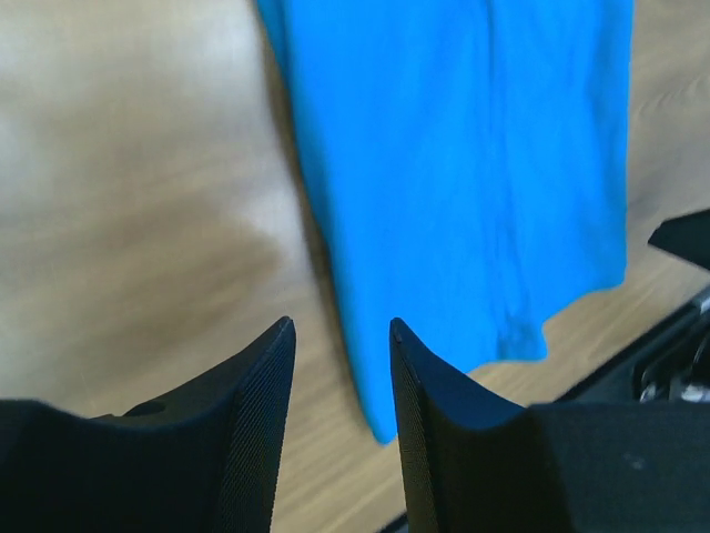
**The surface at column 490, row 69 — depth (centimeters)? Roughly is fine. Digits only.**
21

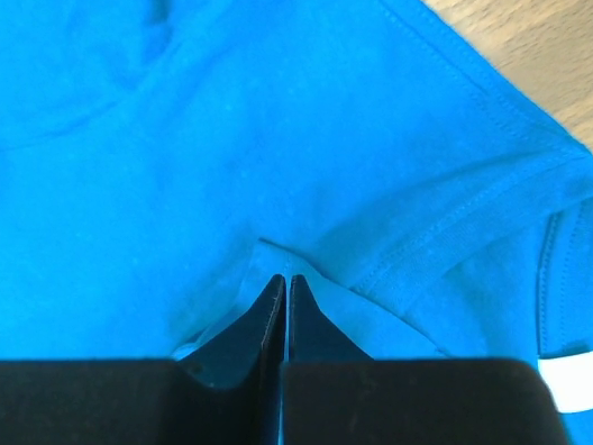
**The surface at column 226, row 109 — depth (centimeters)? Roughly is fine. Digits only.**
16

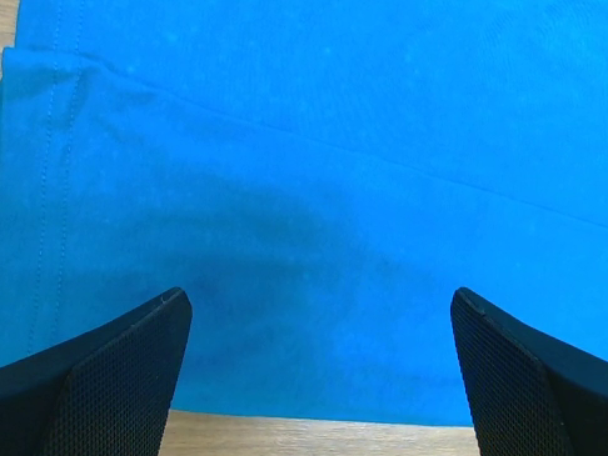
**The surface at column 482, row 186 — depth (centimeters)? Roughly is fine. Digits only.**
22

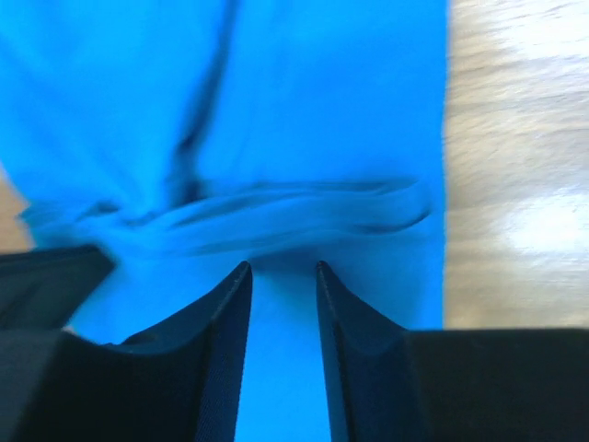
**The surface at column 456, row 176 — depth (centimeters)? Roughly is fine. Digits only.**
13

